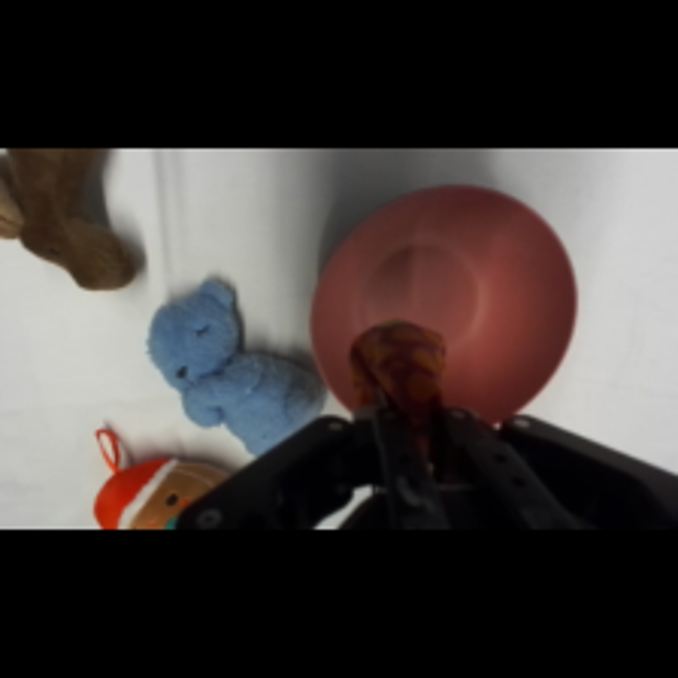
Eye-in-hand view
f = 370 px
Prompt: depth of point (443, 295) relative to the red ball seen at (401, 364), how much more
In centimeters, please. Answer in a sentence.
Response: Point (443, 295) is 15.4 cm farther back.

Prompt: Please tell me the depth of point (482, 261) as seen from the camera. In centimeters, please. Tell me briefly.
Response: About 28.1 cm.

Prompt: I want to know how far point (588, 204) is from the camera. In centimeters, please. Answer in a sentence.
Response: The camera is 27.8 cm from point (588, 204).

